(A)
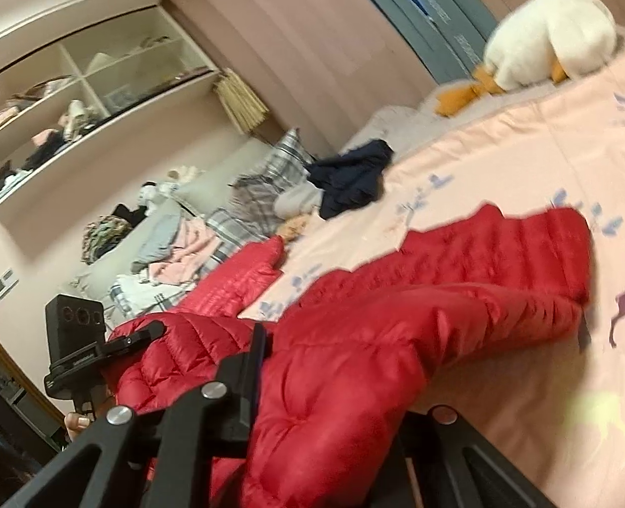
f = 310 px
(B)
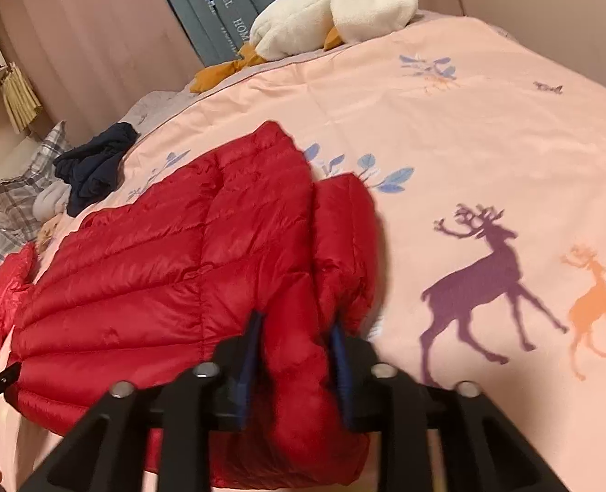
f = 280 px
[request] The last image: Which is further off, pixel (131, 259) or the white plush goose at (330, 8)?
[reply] the white plush goose at (330, 8)
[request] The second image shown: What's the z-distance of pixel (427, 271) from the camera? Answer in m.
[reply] 0.163 m
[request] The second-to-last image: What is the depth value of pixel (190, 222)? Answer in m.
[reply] 1.259 m
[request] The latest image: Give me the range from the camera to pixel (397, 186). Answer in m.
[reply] 0.227 m
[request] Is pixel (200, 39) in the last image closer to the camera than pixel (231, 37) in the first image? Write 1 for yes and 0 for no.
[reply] 1
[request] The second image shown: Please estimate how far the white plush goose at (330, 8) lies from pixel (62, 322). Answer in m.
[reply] 0.782 m
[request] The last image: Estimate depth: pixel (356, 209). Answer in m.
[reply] 0.157 m
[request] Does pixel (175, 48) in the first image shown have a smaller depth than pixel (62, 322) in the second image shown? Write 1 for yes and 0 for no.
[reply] 0
